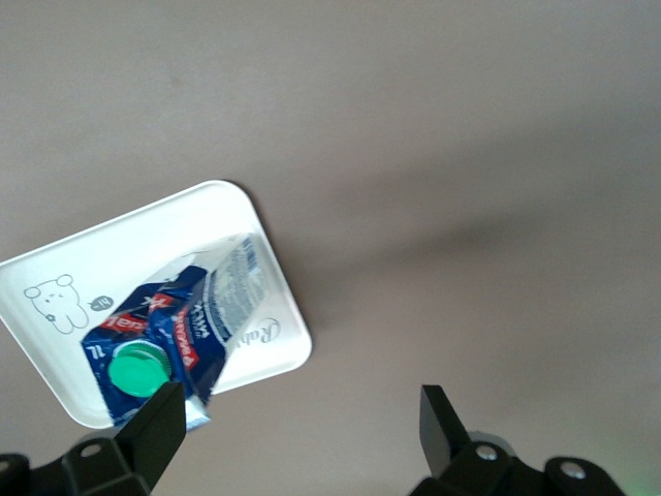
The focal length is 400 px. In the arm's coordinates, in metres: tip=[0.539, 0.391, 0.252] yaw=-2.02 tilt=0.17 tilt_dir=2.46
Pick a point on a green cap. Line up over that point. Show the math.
Green cap: at (138, 369)
Where the gripper would land: (329, 238)
Error right in the image ≈ -0.102 m
Error up in the image ≈ -0.024 m
Image right, in the arm's axes = (cos(yaw), sin(yaw)) = (cos(-2.02), sin(-2.02)) = (-0.434, -0.901)
Image up, in the arm's axes = (-sin(yaw), cos(yaw)) = (0.901, -0.434)
Move = error right * image right + error up * image up = -0.102 * (-0.434, -0.901) + (-0.024) * (0.901, -0.434) = (0.023, 0.102) m
Target = tip + move = (0.539, 0.391) + (0.023, 0.102) = (0.562, 0.493) m
Distance to move = sqrt(0.023^2 + 0.102^2) = 0.105 m
Lined up before moving (within 0.02 m)? 0.105 >= 0.02, so no
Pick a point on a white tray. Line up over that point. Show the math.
White tray: at (95, 266)
Where the gripper would land: (329, 238)
Error right in the image ≈ -0.245 m
Error up in the image ≈ -0.026 m
Image right, in the arm's axes = (cos(yaw), sin(yaw)) = (cos(-2.02), sin(-2.02)) = (-0.434, -0.901)
Image up, in the arm's axes = (-sin(yaw), cos(yaw)) = (0.901, -0.434)
Move = error right * image right + error up * image up = -0.245 * (-0.434, -0.901) + (-0.026) * (0.901, -0.434) = (0.083, 0.232) m
Target = tip + move = (0.539, 0.391) + (0.083, 0.232) = (0.622, 0.623) m
Distance to move = sqrt(0.083^2 + 0.232^2) = 0.246 m
Lined up before moving (within 0.02 m)? 0.246 >= 0.02, so no
